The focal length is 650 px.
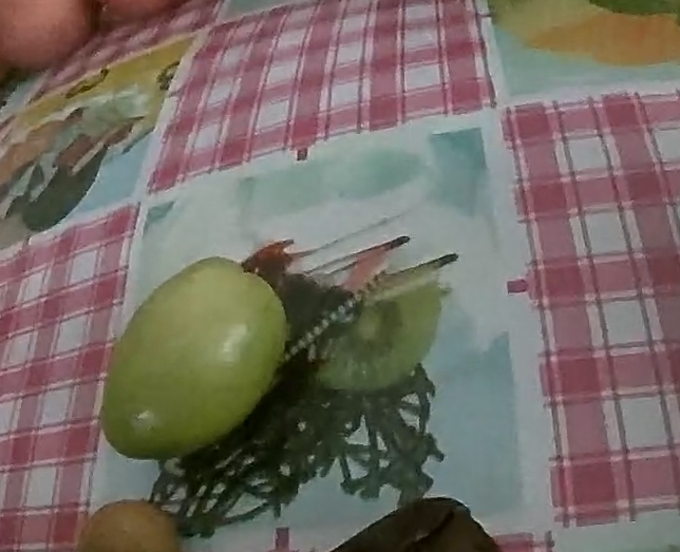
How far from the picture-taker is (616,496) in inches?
4.71

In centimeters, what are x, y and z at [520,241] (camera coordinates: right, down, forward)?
(4.6, -1.0, 16.5)

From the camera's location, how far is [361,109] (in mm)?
212

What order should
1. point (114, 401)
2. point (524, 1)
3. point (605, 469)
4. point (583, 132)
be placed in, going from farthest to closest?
point (524, 1) → point (583, 132) → point (114, 401) → point (605, 469)

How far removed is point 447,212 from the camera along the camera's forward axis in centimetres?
17.8

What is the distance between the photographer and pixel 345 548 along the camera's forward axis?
0.347ft

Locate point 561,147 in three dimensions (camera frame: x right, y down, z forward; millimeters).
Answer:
(61, -39, 177)

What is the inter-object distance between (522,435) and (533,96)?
0.355 ft

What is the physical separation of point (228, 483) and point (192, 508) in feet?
0.038

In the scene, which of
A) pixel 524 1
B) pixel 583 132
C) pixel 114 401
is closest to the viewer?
pixel 114 401

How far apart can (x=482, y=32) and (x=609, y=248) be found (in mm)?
106

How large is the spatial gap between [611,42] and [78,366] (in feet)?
0.668

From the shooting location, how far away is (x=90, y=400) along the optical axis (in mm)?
186

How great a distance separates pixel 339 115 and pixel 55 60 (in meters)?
0.242

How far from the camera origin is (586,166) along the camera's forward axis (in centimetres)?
17.1

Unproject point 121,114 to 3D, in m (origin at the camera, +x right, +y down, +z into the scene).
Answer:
(-0.096, -0.076, 0.273)

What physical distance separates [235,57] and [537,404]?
19.9cm

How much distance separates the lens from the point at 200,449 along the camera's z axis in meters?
0.150

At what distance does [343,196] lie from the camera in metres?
0.193

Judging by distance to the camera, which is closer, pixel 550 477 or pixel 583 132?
pixel 550 477

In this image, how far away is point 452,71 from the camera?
20.9cm

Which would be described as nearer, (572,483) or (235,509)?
(572,483)

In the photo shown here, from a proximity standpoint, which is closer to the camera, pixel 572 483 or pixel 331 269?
pixel 572 483
